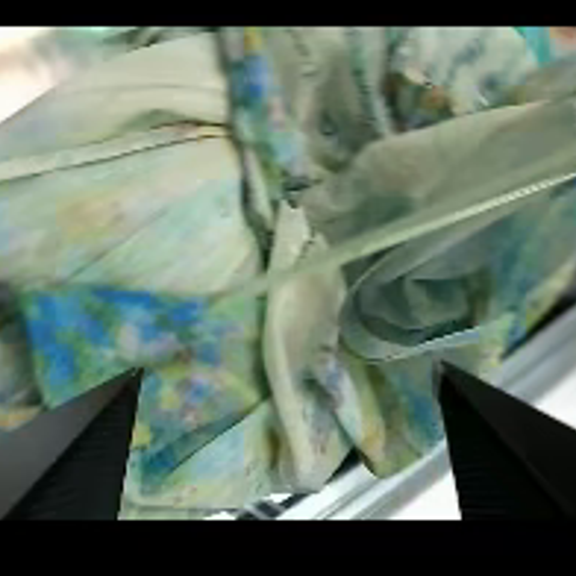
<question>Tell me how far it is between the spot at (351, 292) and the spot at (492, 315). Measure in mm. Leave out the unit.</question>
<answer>79</answer>
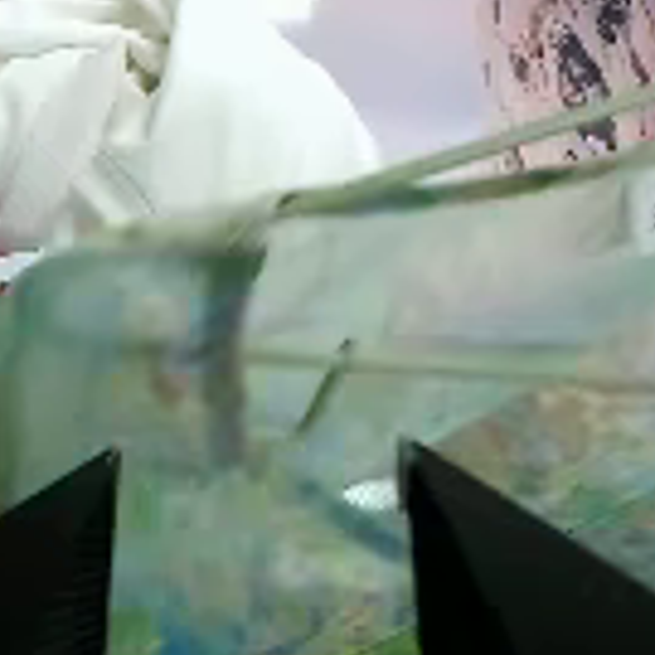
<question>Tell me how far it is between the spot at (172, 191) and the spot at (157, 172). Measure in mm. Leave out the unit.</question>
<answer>12</answer>
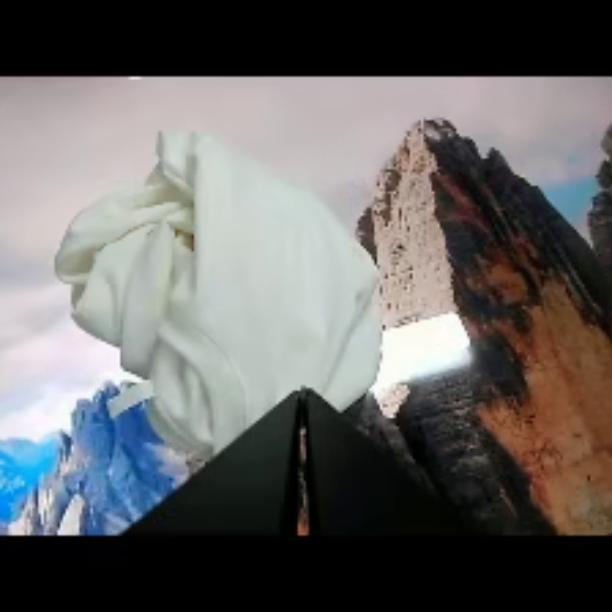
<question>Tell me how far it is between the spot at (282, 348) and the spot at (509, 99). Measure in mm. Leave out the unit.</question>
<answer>441</answer>
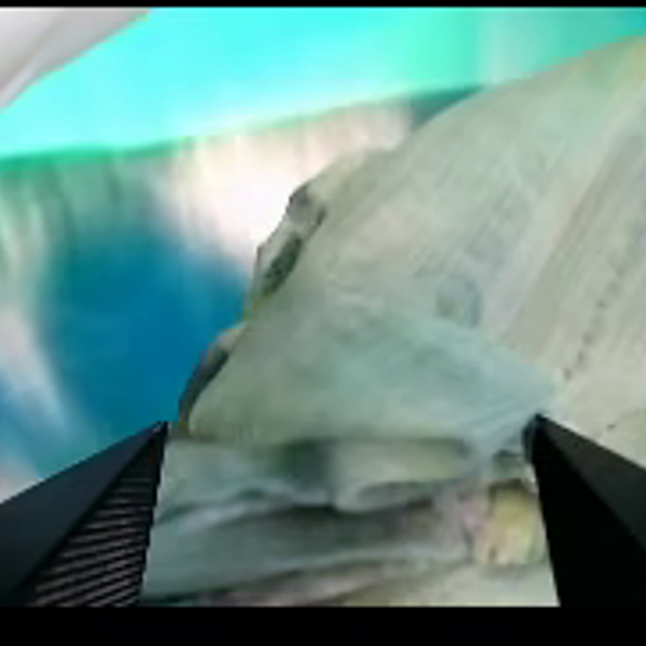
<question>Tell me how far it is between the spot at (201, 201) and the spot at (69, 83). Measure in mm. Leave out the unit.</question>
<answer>40</answer>
